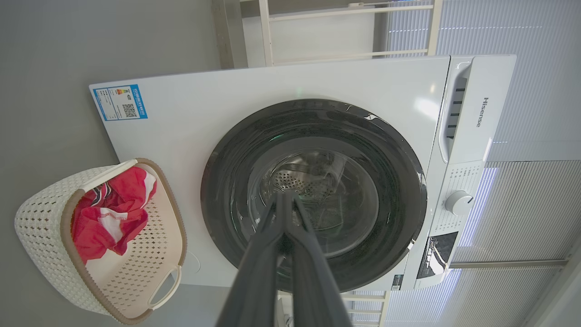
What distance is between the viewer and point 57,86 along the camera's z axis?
37.9 cm

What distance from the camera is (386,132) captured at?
36.8cm

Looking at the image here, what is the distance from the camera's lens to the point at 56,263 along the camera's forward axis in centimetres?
31.1

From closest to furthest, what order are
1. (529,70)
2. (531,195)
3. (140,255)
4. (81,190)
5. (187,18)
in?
(81,190)
(140,255)
(187,18)
(529,70)
(531,195)

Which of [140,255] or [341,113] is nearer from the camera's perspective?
[341,113]

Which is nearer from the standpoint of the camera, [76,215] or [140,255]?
[76,215]

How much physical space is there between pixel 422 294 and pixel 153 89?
2.088 metres

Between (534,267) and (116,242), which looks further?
(534,267)

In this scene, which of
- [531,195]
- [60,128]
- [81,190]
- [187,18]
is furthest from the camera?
[531,195]

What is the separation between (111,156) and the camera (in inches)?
18.87

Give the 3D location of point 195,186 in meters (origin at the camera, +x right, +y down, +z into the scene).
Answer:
(-0.204, 0.061, 0.493)

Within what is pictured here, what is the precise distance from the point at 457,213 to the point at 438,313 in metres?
1.864

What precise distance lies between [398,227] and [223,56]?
83.2 cm

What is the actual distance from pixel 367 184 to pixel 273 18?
73.3 cm

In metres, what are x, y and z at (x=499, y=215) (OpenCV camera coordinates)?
(1.260, 0.341, 1.322)

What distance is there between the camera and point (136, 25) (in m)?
0.552

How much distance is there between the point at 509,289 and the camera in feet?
5.107

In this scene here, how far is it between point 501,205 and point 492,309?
3.268ft

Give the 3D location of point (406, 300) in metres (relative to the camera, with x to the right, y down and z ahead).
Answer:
(0.876, 1.065, 1.678)

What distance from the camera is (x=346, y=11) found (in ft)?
2.879

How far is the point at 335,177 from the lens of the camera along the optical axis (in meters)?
0.484

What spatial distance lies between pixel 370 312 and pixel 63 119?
183.3 cm

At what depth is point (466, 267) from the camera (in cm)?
150.1
